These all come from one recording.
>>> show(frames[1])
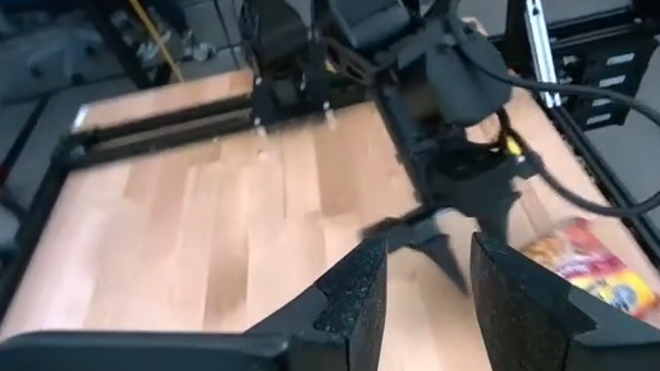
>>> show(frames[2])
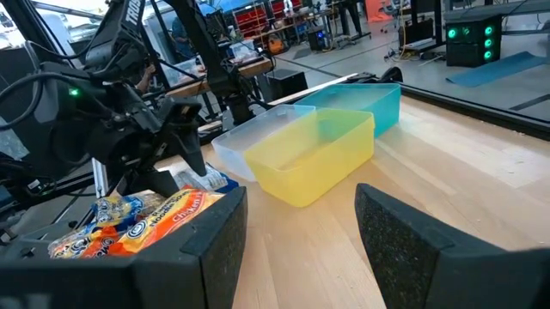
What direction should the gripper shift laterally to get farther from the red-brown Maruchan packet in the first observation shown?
left

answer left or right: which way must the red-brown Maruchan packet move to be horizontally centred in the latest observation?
right

